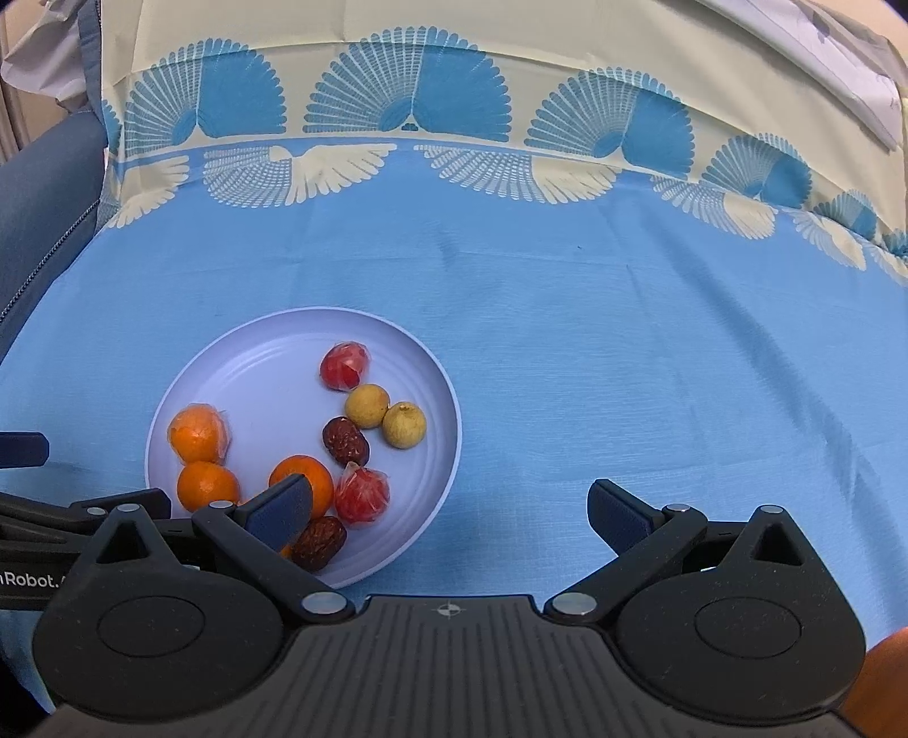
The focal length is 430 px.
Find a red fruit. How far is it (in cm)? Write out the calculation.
Position in the image: (345, 365)
Endpoints: (332, 388), (355, 342)
Size in the image = sqrt((355 - 332)^2 + (388 - 342)^2) = 51 px
True size ≈ 3.4 cm
Distance from the camera = focal length * true size / size in the image = 430 * 3.4 / 51 = 28.7 cm
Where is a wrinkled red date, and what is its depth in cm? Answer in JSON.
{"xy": [345, 441], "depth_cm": 24.0}
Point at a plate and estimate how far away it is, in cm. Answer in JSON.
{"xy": [260, 372], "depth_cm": 28.6}
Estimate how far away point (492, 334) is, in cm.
32.3
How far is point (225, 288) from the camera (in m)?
0.347
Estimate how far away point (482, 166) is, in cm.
48.8
